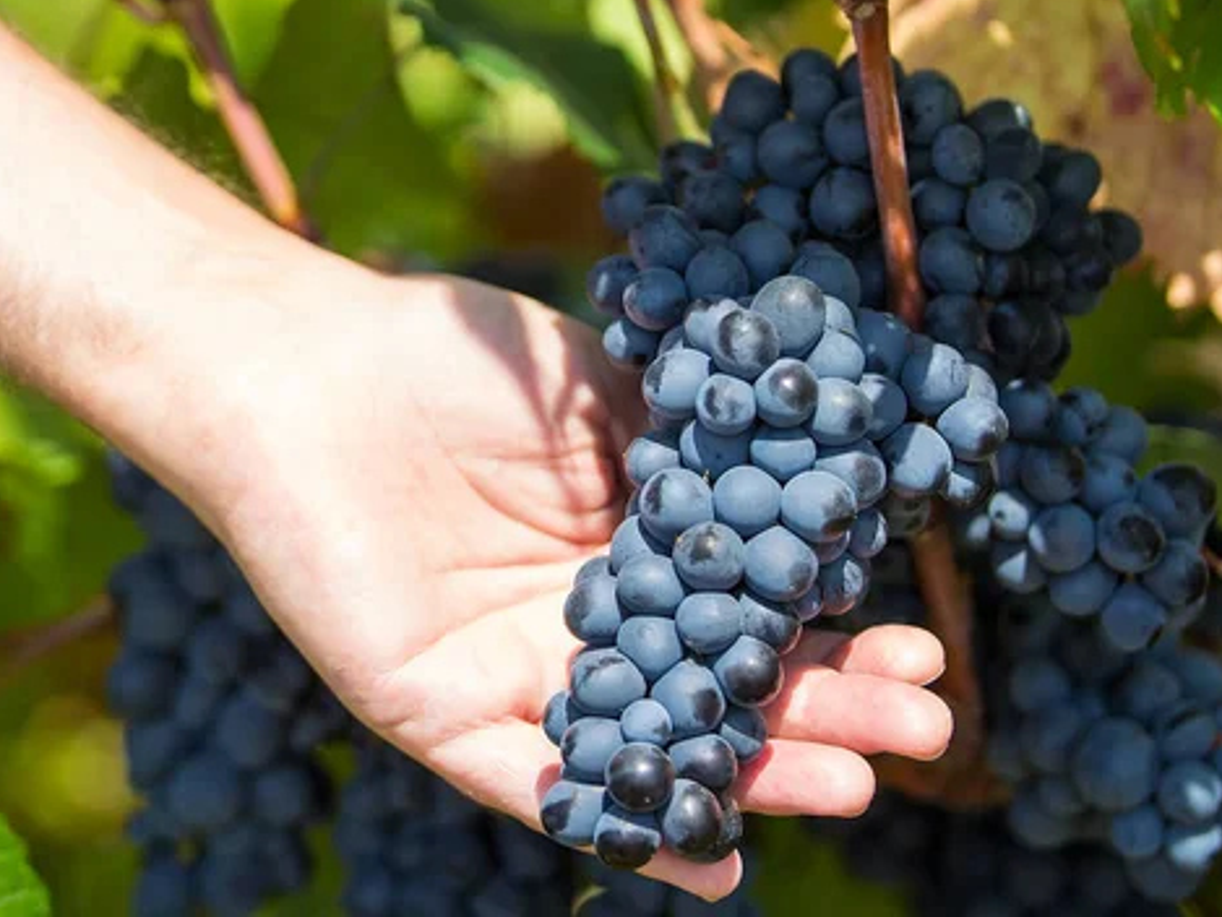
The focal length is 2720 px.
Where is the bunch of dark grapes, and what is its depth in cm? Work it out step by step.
Position in the image: (715, 569)
Opposite edges: (616, 866), (814, 287)
Apparent size = √((814 - 616)² + (866 - 287)²) = 612 px
Physical size ≈ 12.5 cm
Depth = focal length × physical size / apparent size = 2720 × 12.5 / 612 = 55.6 cm
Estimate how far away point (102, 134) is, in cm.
67.1
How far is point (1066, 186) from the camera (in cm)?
60.7
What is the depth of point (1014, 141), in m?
0.598
